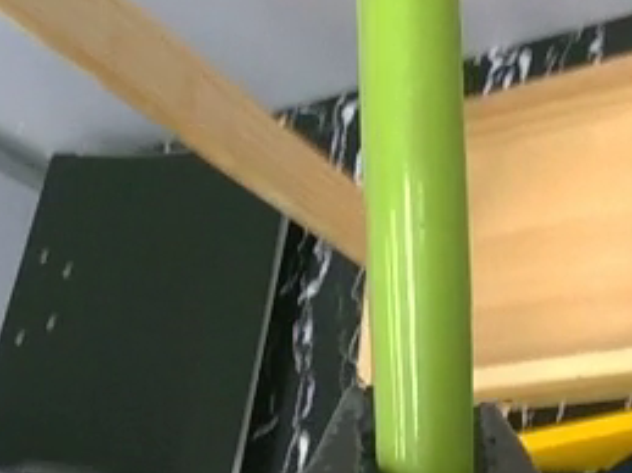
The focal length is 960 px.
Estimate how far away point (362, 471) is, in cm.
10.9
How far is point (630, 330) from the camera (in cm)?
65.4
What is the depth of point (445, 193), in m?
0.113
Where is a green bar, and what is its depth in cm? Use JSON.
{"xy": [411, 13], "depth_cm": 11.3}
